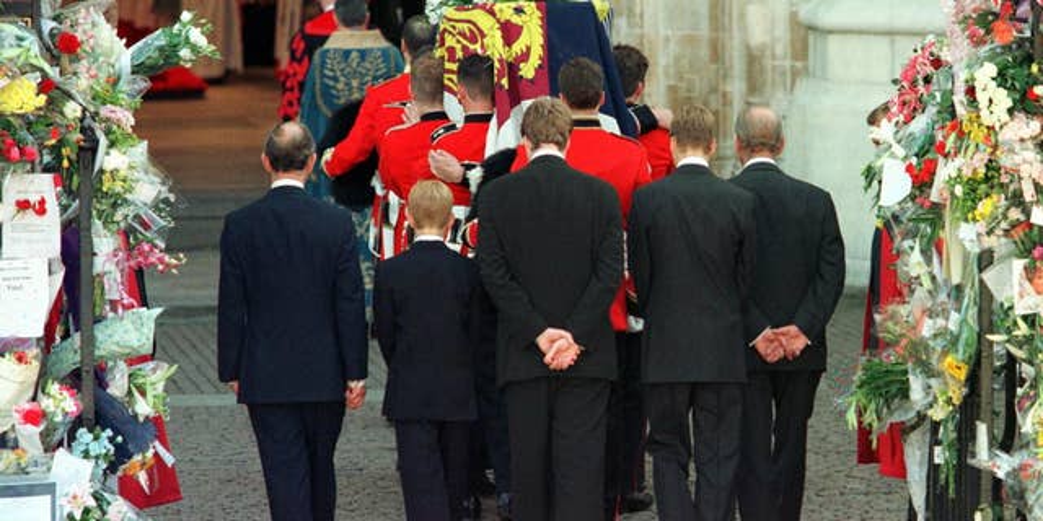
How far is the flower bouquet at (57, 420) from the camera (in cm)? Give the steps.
Endpoints: (50, 380), (56, 447)
Physical span: about 21.1 cm
Apparent span = sqrt((56 - 50)^2 + (447 - 380)^2) = 67 px
Focal length: about 4740 px
Distance = focal length * physical span / apparent span = 4740 * 21.1 / 67 = 1492.7 cm
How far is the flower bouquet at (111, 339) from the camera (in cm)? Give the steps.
Endpoints: (46, 358), (155, 327)
Physical span: about 37.2 cm
Apparent span = sqrt((155 - 46)^2 + (358 - 327)^2) = 113 px
Distance = focal length * physical span / apparent span = 4740 * 37.2 / 113 = 1560.4 cm
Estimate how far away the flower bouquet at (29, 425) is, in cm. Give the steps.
Endpoints: (30, 401), (30, 454)
Physical span: about 16.6 cm
Apparent span = 454 - 401 = 53 px
Distance = focal length * physical span / apparent span = 4740 * 16.6 / 53 = 1484.6 cm
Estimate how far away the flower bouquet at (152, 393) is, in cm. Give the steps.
Endpoints: (152, 360), (152, 418)
Physical span: about 19.8 cm
Apparent span = 418 - 360 = 58 px
Distance = focal length * physical span / apparent span = 4740 * 19.8 / 58 = 1618.1 cm
